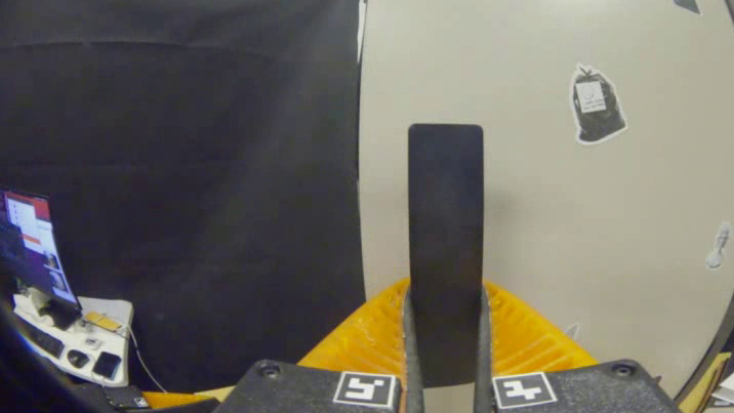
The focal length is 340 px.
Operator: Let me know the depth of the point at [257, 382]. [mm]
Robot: 77 mm
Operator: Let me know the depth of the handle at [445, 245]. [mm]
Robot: 134 mm
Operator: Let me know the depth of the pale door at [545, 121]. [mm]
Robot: 154 mm
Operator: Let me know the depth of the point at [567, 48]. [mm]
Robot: 143 mm
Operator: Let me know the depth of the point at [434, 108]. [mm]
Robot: 171 mm
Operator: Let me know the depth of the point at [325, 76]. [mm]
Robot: 575 mm
